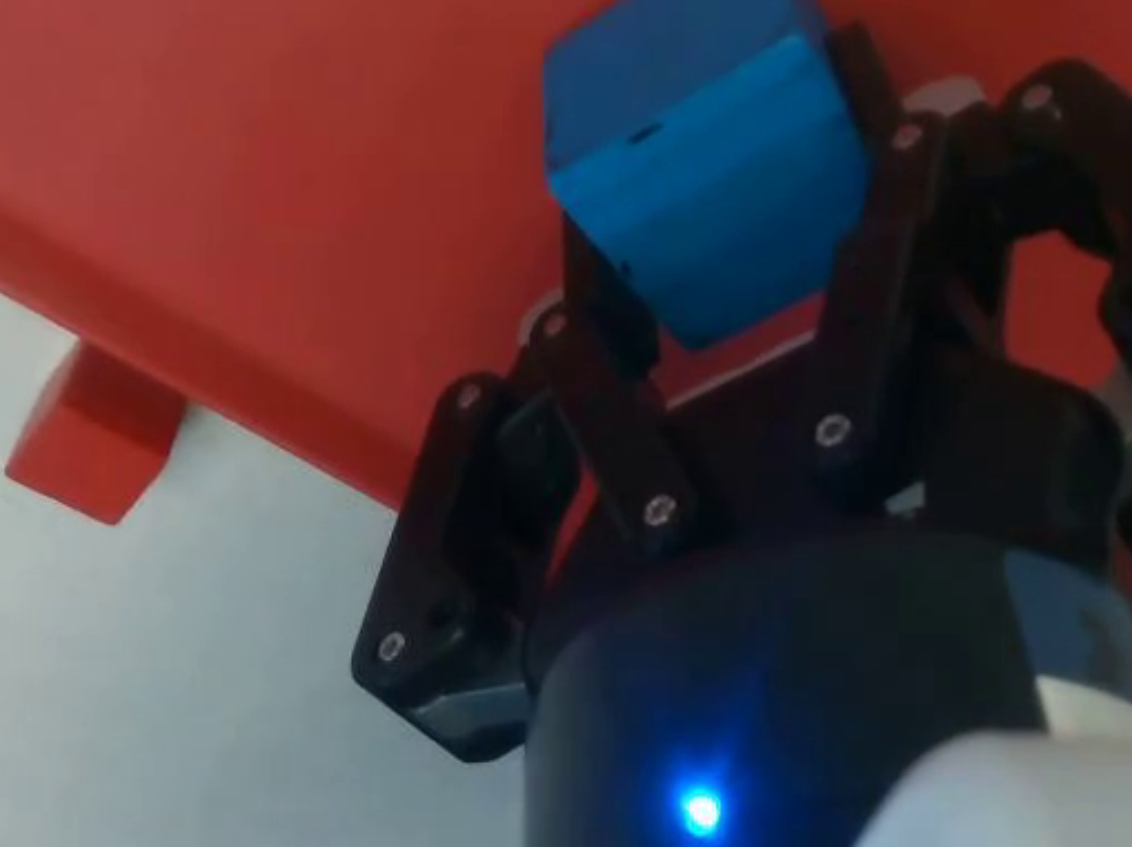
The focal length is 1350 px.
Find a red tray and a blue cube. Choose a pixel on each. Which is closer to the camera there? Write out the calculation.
Red tray: pixel (190, 45), depth ≈ 27.3 cm
Blue cube: pixel (708, 163), depth ≈ 22.0 cm
Compare the depths: 22.0 < 27.3
Closer to the camera: blue cube
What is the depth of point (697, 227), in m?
0.228
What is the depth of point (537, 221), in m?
0.298
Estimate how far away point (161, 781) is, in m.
0.444
